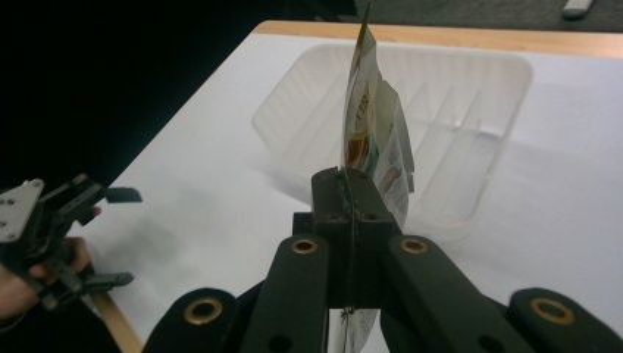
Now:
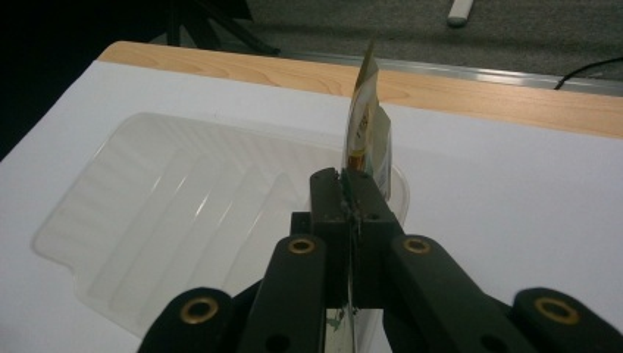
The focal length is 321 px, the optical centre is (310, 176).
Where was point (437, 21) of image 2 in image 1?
[549, 14]
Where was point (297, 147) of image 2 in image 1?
[441, 58]
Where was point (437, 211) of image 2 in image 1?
[545, 124]
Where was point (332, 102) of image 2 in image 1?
[454, 52]
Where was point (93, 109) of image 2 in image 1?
[253, 65]
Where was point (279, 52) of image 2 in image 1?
hidden
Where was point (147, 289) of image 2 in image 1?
[318, 158]
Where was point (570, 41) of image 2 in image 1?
out of view
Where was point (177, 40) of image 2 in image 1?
hidden
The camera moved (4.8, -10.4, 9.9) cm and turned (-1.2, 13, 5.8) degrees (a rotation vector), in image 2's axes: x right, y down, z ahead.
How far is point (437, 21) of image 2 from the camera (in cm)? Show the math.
Same point in image 1: (549, 14)
Lens distortion: small
With the camera's turn undone = (549, 14) rotated by (1.2, -13, -5.8) degrees = (438, 8)
Shift in y = 8 − 21 = -13 px
Pixels from centre = 8 − 176 = -168 px
Depth = (focal length × move down − pixels from centre × move ahead) ÷ shift = (321 × (-10.4) − (-168) × 9.9) ÷ (-13) = (-3338.4 − (-1663.2)) ÷ (-13) = -1675.2 ÷ (-13) = 128.9 cm
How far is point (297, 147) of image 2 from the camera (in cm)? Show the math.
Same point in image 1: (441, 58)
Lens distortion: small
With the camera's turn undone = (441, 58) rotated by (1.2, -13, -5.8) degrees = (351, 49)
Shift in y = 49 − 147 = -98 px
Pixels from centre = 49 − 176 = -127 px
Depth = (focal length × move down − pixels from centre × move ahead) ÷ shift = (321 × (-10.4) − (-127) × 9.9) ÷ (-98) = (-3338.4 − (-1257.3)) ÷ (-98) = -2081.1 ÷ (-98) = 21.2 cm
